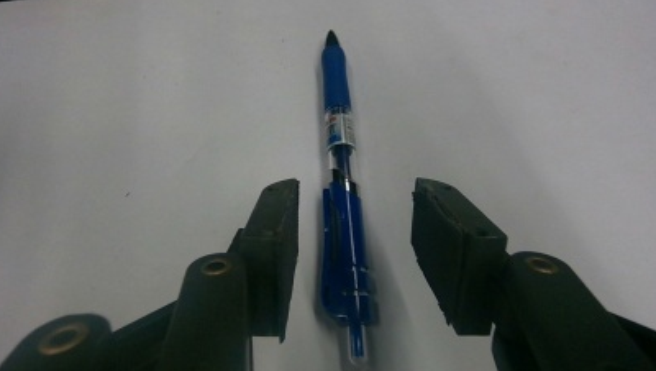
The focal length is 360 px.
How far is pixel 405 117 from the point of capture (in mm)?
157

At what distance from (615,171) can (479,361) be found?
9.4cm

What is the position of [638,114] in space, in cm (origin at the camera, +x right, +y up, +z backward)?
(13.2, 3.0, -15.2)

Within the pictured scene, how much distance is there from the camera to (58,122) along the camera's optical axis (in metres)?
0.164

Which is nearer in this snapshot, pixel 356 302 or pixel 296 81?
pixel 356 302

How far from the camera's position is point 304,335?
114mm

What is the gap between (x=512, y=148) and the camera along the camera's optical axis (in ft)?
0.480

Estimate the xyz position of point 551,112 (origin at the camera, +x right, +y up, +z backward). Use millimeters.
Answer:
(97, 32, -155)

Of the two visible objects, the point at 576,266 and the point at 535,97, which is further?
the point at 535,97

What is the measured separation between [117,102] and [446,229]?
0.164 metres

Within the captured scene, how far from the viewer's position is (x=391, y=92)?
6.45 inches

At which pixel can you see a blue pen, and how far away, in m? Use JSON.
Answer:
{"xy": [343, 237], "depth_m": 0.117}

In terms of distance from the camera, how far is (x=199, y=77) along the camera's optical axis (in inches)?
6.86

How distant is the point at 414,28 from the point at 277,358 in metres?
0.166

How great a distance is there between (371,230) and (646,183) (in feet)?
0.351

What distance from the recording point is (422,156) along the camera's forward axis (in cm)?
14.6

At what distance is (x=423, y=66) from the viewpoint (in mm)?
171

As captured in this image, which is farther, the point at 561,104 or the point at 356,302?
the point at 561,104
